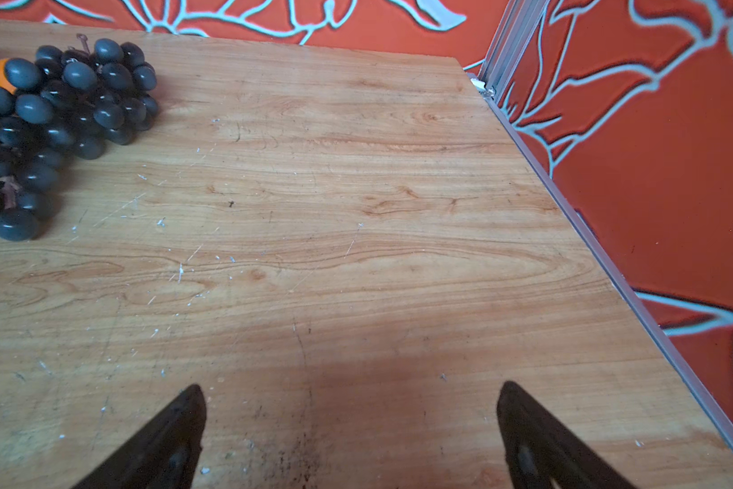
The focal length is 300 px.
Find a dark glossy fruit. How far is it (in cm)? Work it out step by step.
Location: (16, 224)
Endpoints: (16, 208), (16, 240)
Apparent size = 240 − 208 = 32 px
Actual size ≈ 1.8 cm
Depth = focal length × actual size ÷ apparent size = 300 × 1.8 ÷ 32 = 16.9 cm
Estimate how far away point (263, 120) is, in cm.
29.8
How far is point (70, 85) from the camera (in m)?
0.211
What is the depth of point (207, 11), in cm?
37.3
